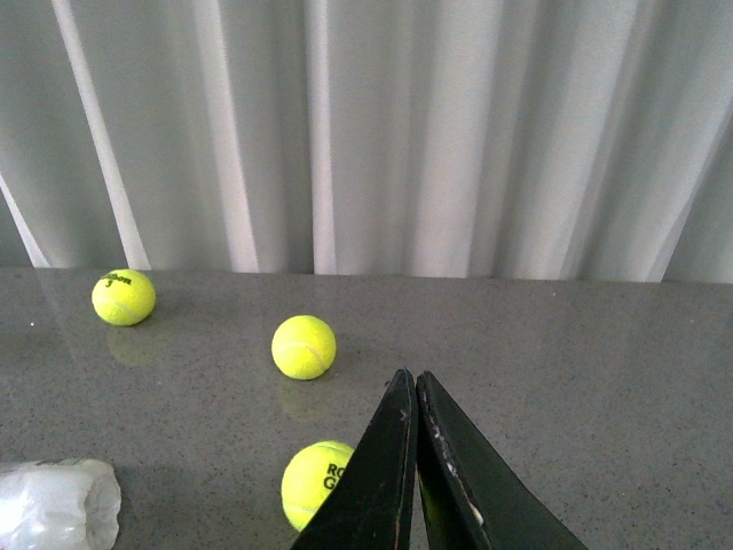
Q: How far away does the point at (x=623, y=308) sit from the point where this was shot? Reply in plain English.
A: The point at (x=623, y=308) has a depth from the camera of 0.631 meters.
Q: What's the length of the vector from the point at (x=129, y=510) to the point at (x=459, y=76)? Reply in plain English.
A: Between the point at (x=129, y=510) and the point at (x=459, y=76), the distance is 0.566 meters.
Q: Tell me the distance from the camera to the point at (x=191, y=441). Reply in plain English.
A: From the viewpoint of this photo, the point at (x=191, y=441) is 0.418 meters away.
